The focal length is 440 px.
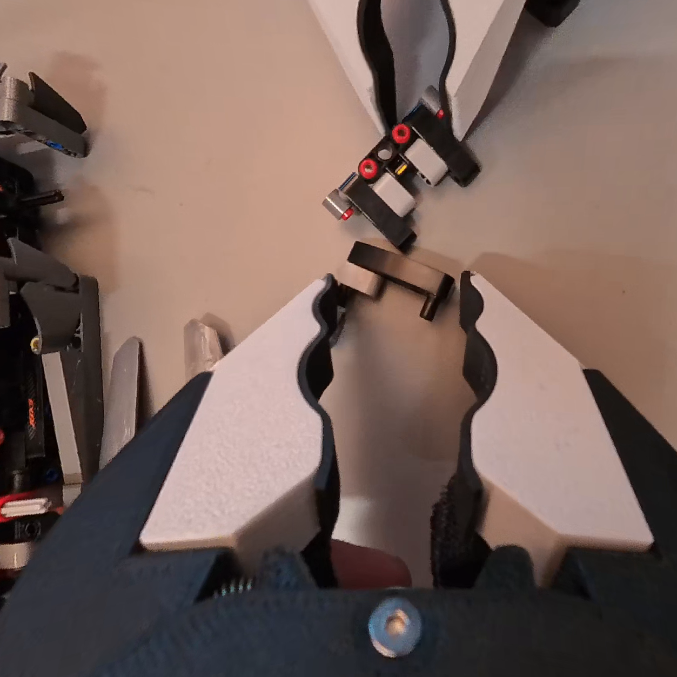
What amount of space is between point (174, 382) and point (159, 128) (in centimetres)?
10.5

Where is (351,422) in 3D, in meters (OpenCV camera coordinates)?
(0.006, 0.030, 0.158)

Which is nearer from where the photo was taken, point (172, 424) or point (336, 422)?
point (172, 424)

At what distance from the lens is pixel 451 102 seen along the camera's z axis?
12.8 centimetres

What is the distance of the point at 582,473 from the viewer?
67 mm

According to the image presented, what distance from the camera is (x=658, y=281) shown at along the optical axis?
0.129 metres

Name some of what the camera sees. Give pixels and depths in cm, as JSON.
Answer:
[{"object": "grey block", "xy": [360, 279], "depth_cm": 15.3}]

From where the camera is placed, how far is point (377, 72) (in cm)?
13.0

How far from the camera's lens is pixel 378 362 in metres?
0.157

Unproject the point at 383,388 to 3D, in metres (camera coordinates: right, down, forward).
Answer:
(0.018, 0.018, 0.156)

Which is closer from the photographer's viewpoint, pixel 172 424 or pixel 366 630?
pixel 366 630

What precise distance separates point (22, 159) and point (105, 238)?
0.188 ft

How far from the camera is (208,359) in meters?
0.166

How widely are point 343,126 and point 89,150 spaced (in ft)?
0.364

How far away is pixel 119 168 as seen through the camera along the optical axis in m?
0.194

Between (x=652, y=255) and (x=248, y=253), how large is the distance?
0.145 meters

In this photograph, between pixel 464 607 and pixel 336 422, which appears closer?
pixel 464 607

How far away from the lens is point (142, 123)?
192mm
